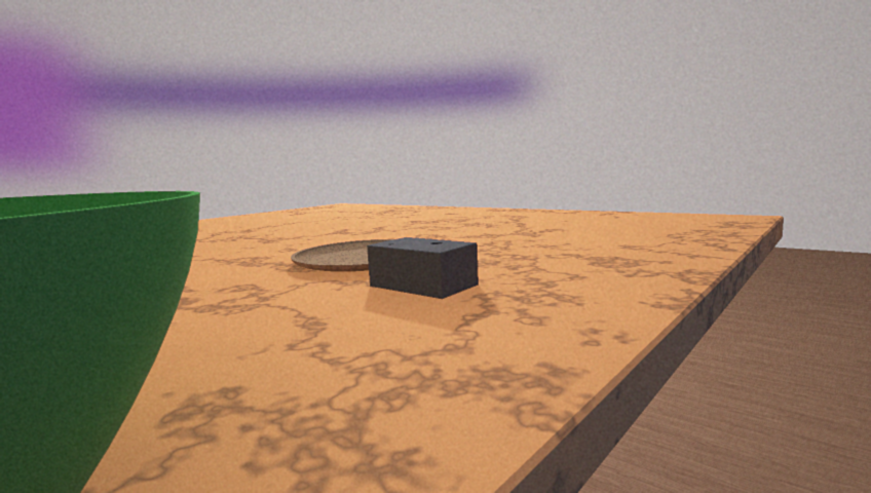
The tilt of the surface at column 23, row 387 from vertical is 23°.
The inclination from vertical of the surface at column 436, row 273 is 0°.
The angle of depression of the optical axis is 10°.
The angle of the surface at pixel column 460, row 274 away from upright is 0°.
